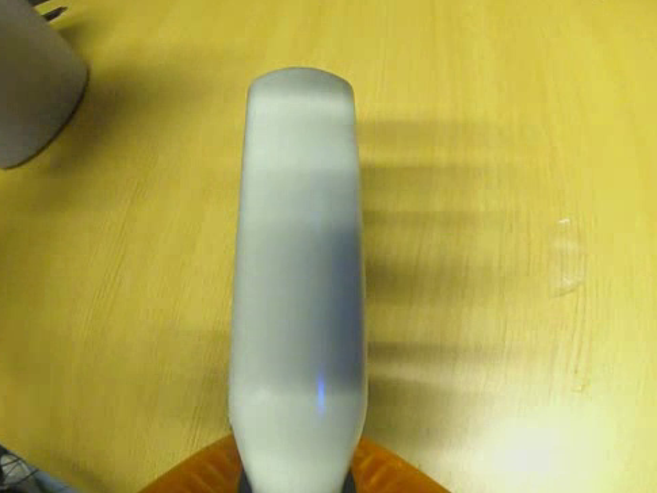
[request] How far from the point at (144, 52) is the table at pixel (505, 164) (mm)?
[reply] 351
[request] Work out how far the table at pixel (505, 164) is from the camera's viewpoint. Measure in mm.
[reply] 249
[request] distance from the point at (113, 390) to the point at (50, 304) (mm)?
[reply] 99
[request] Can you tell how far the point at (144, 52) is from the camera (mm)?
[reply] 362
